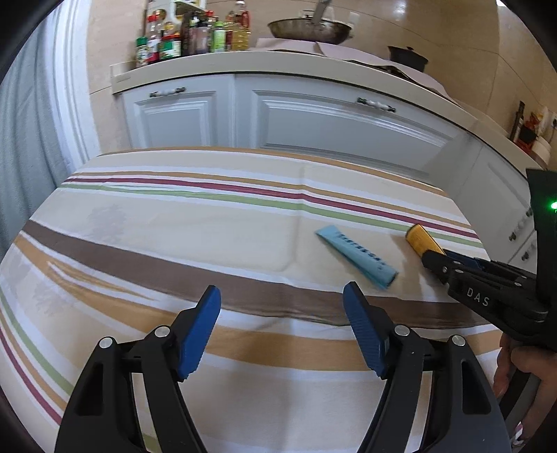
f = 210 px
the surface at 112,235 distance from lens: 177 mm.
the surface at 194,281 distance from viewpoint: 157 mm.
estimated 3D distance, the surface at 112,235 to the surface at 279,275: 183 mm.
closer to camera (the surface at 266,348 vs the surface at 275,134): The surface at 266,348.
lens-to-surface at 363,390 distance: 107 mm.
